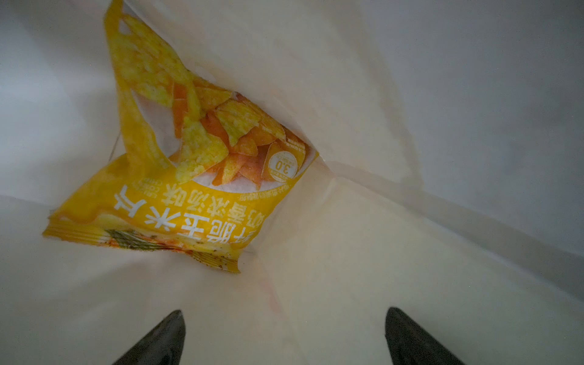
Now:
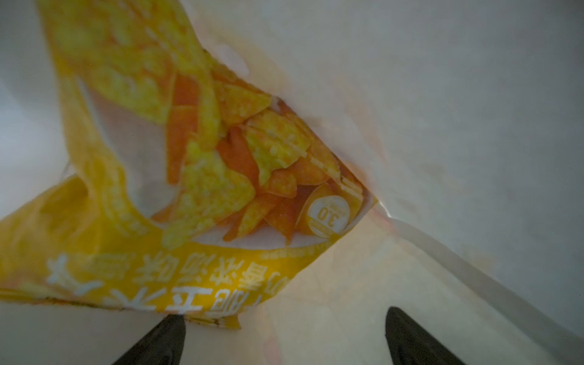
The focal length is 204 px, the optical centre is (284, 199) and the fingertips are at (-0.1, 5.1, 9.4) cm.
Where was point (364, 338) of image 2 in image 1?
[337, 262]
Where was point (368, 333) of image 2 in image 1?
[339, 257]
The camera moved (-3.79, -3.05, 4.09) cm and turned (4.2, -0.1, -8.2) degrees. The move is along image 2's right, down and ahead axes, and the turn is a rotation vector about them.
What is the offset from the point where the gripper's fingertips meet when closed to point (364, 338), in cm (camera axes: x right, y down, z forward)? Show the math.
Match in image 1: (337, 262)
Lens distortion: small, but non-square pixels can throw off triangulation
Depth: about 21.5 cm
Right of the camera: about 8.5 cm
Down from the camera: about 13.7 cm
Offset = (right, down, depth) - fingertips = (8.5, 13.7, 21.5) - (-0.1, 5.1, 9.4) = (8.6, 8.6, 12.1) cm
If I closed now, would that point be between the fingertips? no
